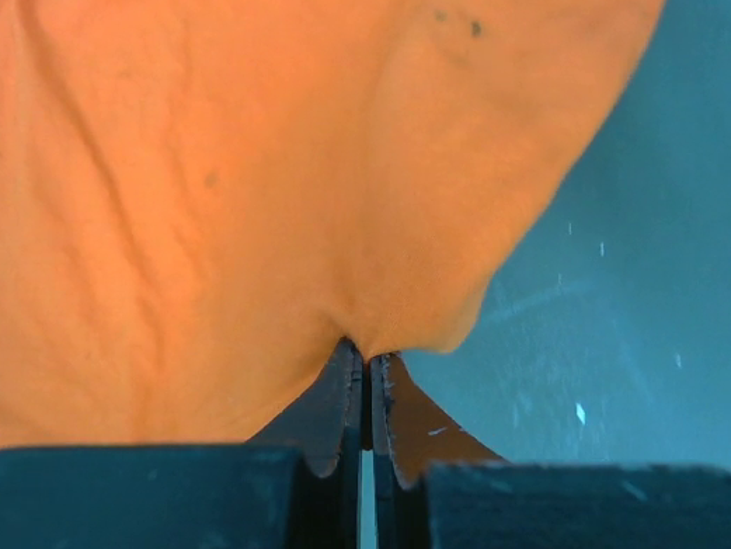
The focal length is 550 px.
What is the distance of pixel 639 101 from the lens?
31.4cm

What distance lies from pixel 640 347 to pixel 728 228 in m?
0.087

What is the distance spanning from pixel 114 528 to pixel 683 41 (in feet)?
1.262

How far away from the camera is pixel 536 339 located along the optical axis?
0.292 m

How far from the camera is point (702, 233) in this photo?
0.305 metres

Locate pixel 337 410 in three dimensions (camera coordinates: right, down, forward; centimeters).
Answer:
(-0.5, 2.3, 9.3)

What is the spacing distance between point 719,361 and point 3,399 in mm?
373

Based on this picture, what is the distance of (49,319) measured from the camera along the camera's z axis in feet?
0.895

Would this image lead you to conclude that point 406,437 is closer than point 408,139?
Yes

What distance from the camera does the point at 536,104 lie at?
10.96 inches

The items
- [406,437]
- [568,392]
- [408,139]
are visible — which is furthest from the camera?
[568,392]

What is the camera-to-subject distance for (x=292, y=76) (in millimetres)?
303

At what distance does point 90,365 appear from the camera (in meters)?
0.271

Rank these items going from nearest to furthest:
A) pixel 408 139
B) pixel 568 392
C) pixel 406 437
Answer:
pixel 406 437 < pixel 408 139 < pixel 568 392

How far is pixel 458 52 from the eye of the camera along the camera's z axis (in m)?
0.286

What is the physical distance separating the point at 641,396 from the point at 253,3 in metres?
0.301

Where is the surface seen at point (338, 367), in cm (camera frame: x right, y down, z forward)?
(-0.6, 2.0, 11.8)

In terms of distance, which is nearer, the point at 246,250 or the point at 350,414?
the point at 350,414

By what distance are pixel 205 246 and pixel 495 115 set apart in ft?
0.536

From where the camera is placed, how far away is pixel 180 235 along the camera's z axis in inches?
11.39

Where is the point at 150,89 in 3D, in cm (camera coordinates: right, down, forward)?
(-11.7, -10.1, 29.8)

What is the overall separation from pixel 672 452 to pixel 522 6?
0.252m

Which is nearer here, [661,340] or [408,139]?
[408,139]
